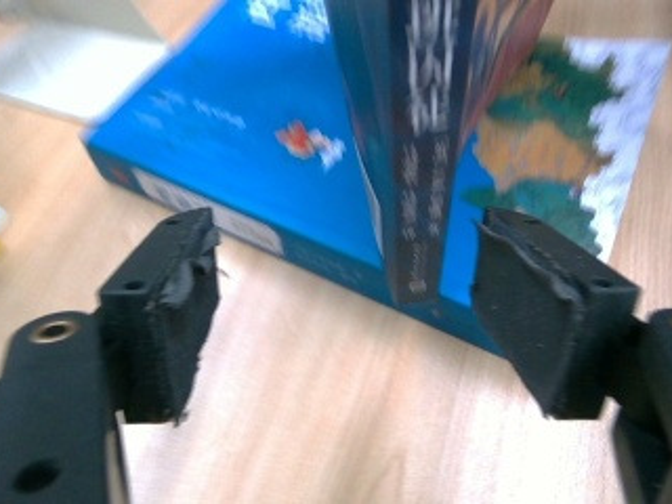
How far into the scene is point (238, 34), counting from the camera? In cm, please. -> 26.2
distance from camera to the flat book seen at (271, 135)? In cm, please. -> 21.8
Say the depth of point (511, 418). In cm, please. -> 17.0
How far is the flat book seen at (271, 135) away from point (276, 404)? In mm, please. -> 123
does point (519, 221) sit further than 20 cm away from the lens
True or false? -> False
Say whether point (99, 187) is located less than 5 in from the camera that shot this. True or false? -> False
